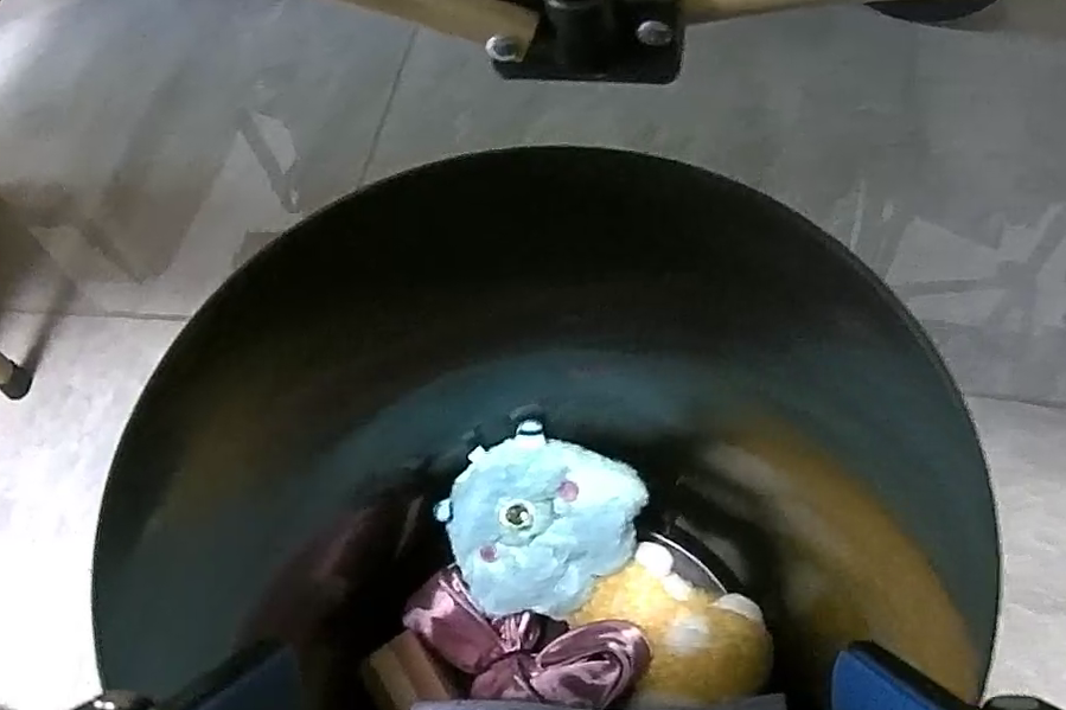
In this photo, the way the light blue plush located at <538, 516> must go, left or right, to reach the yellow plush located at <709, 644> is right.
Vertical direction in the photo, the black round bin located at <683, 328> to the light blue plush located at <538, 516>: down.
The way the black round bin located at <683, 328> must go, vertically in the frame, to land at the yellow plush located at <709, 644> is down.
